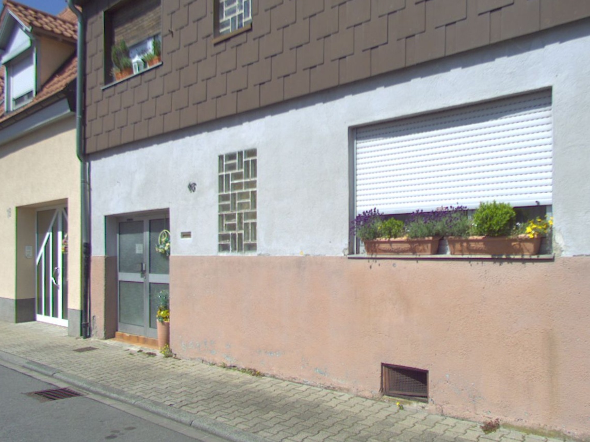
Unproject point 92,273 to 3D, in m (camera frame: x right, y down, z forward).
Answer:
(-3.49, 0.88, 8.96)

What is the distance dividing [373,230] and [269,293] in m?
1.61

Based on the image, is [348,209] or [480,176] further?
[348,209]

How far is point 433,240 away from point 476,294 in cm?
60

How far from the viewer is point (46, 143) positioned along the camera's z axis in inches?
402

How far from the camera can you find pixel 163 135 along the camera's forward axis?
300 inches

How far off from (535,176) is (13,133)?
34.2 ft

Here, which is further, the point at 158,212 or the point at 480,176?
the point at 158,212

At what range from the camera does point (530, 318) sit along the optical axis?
3973mm

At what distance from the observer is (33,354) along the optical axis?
34.3 feet

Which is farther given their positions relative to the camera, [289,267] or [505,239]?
[289,267]

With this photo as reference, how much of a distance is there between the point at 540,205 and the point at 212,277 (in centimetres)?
407

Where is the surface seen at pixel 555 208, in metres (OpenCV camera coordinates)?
(2.15, -0.10, 4.19)

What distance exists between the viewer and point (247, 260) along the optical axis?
6264 mm

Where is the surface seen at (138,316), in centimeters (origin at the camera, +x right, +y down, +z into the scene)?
(-276, 163, 910)

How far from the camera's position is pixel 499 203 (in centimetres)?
432

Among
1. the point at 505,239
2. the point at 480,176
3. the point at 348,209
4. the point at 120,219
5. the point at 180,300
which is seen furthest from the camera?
the point at 120,219

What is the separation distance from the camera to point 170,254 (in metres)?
7.37

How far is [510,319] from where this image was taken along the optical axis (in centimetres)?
411

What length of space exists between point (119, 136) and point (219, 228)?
9.08ft

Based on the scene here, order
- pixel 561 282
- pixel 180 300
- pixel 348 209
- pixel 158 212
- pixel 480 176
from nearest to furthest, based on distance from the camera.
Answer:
pixel 561 282 → pixel 480 176 → pixel 348 209 → pixel 180 300 → pixel 158 212

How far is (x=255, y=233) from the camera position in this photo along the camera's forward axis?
6.30 m

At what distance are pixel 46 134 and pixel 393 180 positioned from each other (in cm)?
782
